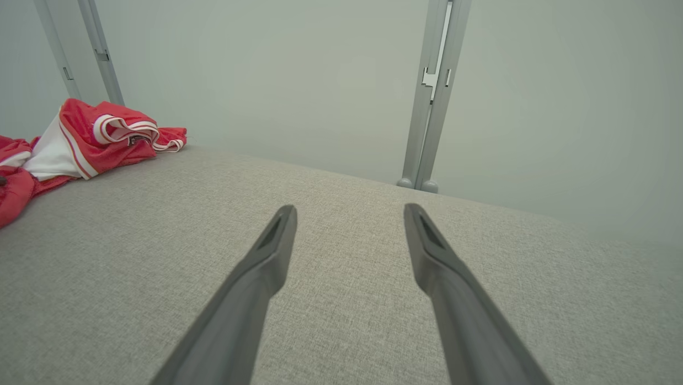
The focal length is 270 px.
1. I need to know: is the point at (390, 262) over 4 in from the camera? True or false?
true
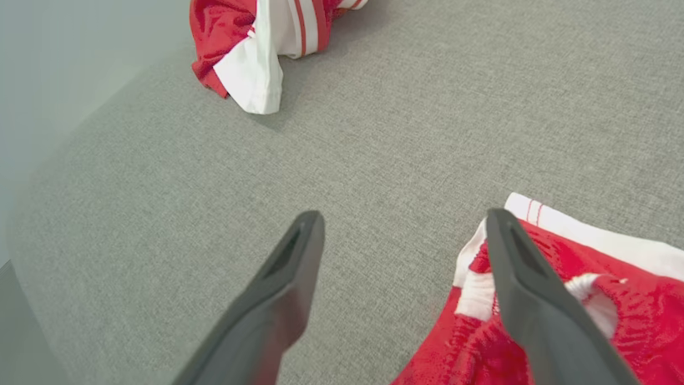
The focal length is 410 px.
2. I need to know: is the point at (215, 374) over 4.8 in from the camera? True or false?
false
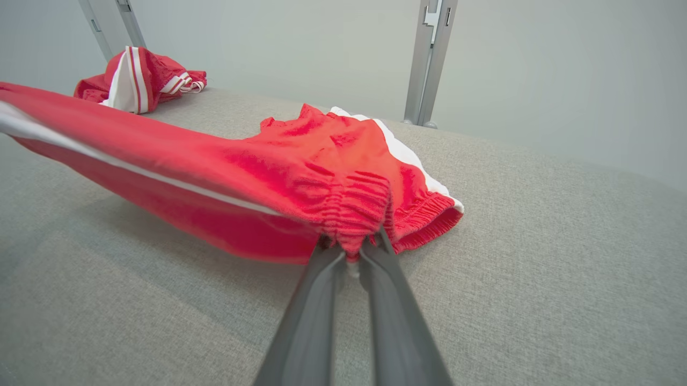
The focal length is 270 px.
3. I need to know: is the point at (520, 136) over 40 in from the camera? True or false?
false
